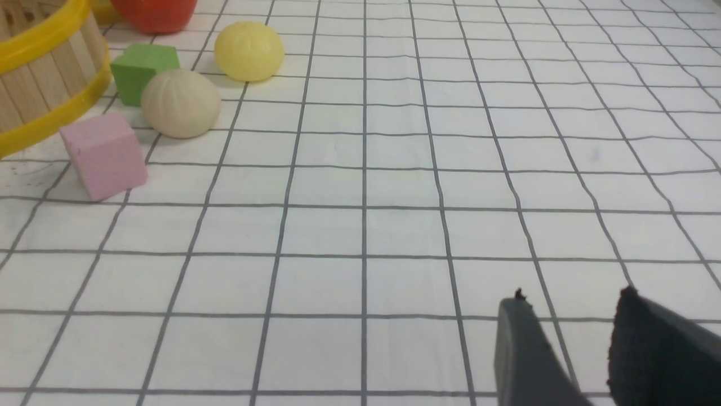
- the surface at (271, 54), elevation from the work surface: 0.9 in.
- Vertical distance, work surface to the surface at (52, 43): 2.2 in.
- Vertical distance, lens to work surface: 8.5 in.
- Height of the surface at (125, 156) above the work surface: 1.0 in.
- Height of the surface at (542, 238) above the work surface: 0.0 in.
